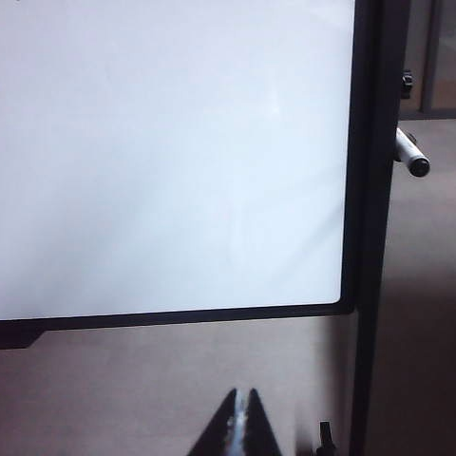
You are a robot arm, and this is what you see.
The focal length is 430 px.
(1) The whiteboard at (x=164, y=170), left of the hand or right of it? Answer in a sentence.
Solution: That's left.
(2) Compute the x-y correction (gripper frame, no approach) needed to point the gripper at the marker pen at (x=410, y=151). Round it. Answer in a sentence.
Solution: You'd move 11 centimeters right and 5 centimeters down.
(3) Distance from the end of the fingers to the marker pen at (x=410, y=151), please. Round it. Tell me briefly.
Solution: About 30 centimeters.
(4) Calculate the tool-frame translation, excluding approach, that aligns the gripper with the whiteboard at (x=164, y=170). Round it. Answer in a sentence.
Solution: It's 10 centimeters left and 7 centimeters down.
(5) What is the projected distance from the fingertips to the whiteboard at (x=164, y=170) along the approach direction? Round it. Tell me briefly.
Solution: Roughly 28 centimeters ahead of the tips.
